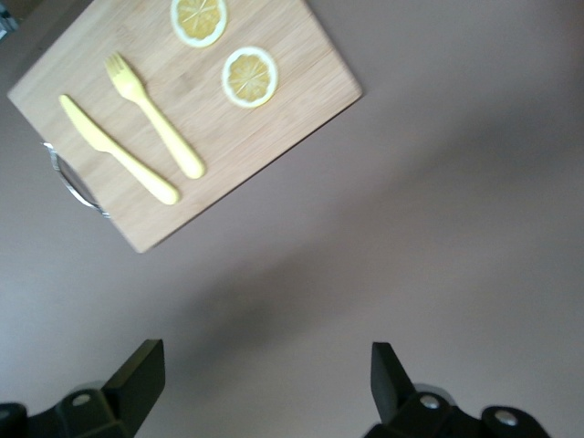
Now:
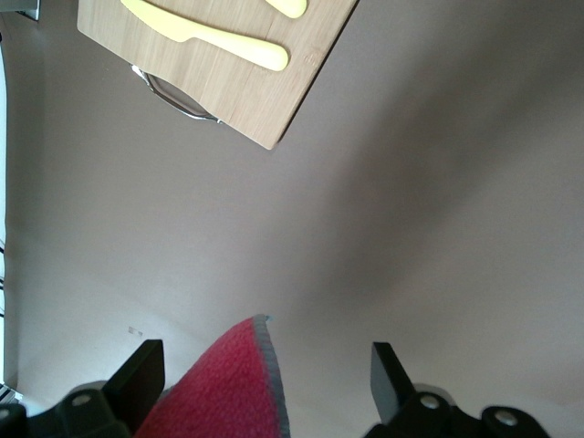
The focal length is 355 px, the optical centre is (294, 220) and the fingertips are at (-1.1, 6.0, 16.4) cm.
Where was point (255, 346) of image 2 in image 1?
out of view
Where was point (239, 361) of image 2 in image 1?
out of view
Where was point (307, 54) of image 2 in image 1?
[192, 202]
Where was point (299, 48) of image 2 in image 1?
[188, 197]
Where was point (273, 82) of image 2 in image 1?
[160, 209]
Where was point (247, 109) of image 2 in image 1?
[134, 218]
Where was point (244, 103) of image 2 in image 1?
[132, 212]
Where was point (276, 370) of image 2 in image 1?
out of view
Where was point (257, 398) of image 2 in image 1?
out of view
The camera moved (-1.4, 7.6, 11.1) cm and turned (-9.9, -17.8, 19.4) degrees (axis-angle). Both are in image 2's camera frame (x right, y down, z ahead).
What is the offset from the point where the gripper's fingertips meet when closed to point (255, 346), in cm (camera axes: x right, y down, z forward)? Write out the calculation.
Same point in image 1: out of view, so can't triangulate
Depth ≈ 15.3 cm
Right of the camera = (x - centre x) · depth / focal length = (255 - 294) · 15.3 / 355 = -1.7 cm
Down from the camera = (y - centre y) · depth / focal length = (346 - 220) · 15.3 / 355 = 5.4 cm
From the fingertips = (right, down, depth) - fingertips = (-1.7, 5.4, 15.3) - (-1.1, 6.0, 16.4) = (-0.6, -0.6, -1.1) cm
Would closing now pinch that exact spot? yes
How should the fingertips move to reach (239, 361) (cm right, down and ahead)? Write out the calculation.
Same point in image 1: out of view, so can't triangulate
Depth ≈ 14.6 cm
Right of the camera = (x - centre x) · depth / focal length = (239 - 294) · 14.6 / 355 = -2.3 cm
Down from the camera = (y - centre y) · depth / focal length = (361 - 220) · 14.6 / 355 = 5.8 cm
From the fingertips = (right, down, depth) - fingertips = (-2.3, 5.8, 14.6) - (-1.1, 6.0, 16.4) = (-1.2, -0.2, -1.8) cm
Would closing now pinch that exact spot? yes
